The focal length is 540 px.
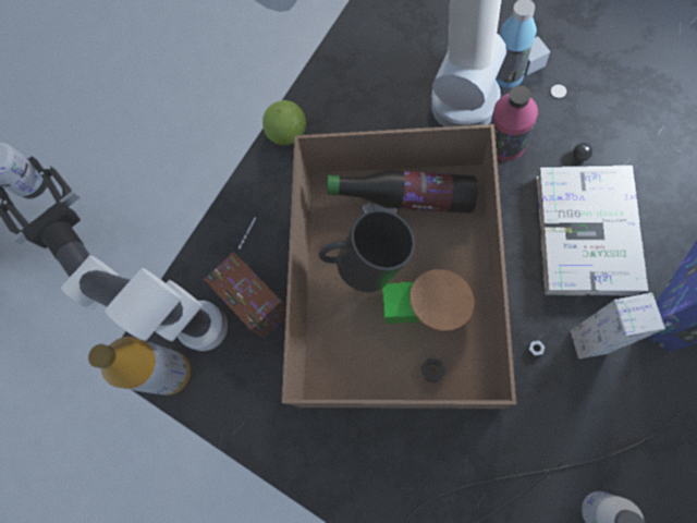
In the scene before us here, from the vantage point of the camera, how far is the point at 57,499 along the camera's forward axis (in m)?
1.550

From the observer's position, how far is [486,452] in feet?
2.529

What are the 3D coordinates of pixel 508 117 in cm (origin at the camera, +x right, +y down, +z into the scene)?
(23.9, -21.6, 80.5)

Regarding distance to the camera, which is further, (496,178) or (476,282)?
(476,282)

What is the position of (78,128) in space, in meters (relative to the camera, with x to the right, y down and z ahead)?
(-0.974, -0.482, 1.943)

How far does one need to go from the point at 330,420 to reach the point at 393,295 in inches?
8.30

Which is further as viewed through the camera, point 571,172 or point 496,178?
point 571,172

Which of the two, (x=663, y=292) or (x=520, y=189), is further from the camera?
(x=520, y=189)

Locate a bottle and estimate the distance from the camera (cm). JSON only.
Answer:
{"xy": [141, 366], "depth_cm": 72.2}

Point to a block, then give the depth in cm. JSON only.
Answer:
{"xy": [399, 303], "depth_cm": 79.8}

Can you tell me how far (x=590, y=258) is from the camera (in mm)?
805

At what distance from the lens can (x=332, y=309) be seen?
86.1 cm

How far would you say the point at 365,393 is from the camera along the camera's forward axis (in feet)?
2.673

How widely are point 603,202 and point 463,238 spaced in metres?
0.218

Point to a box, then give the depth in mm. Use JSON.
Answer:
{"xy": [247, 295], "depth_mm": 812}

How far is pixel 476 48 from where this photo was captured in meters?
0.759

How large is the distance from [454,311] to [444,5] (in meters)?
0.601

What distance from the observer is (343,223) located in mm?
904

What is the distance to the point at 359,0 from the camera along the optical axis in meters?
1.045

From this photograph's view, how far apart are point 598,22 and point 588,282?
0.497 m
